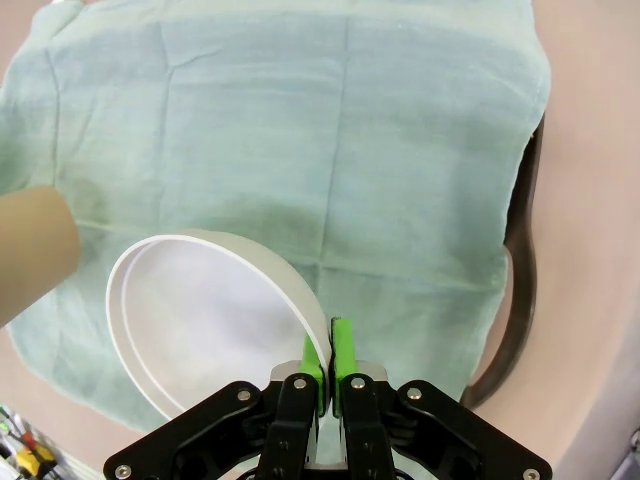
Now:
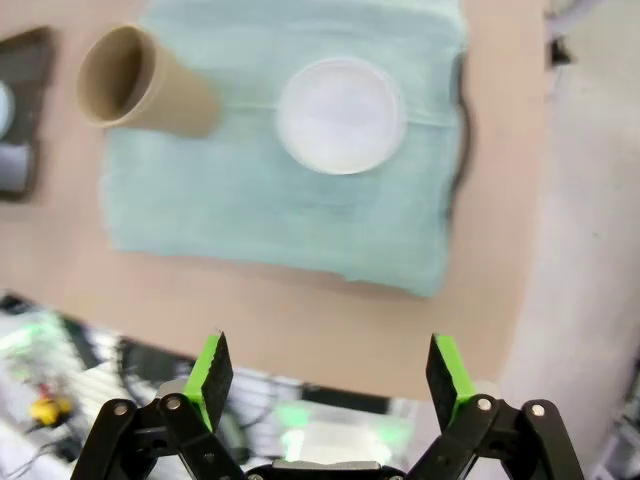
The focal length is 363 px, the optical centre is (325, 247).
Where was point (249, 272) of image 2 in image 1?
hidden
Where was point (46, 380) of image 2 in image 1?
[26, 432]
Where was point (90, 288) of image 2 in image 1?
[25, 401]
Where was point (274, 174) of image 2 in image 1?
hidden
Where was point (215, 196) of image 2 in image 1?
[107, 358]
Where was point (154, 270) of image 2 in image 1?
[74, 409]
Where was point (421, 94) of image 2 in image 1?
[431, 222]
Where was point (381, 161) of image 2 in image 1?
hidden
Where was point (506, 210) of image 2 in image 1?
[551, 401]
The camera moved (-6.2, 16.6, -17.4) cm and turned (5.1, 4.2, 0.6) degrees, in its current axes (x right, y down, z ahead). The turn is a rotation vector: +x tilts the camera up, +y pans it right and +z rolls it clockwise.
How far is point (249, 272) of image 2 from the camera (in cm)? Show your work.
In image 1: hidden, so can't triangulate
Estimated depth ≈ 41.2 cm
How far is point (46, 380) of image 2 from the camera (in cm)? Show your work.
In image 1: (26, 432)
Lens distortion: too large to triangulate
Estimated depth ≈ 63.7 cm
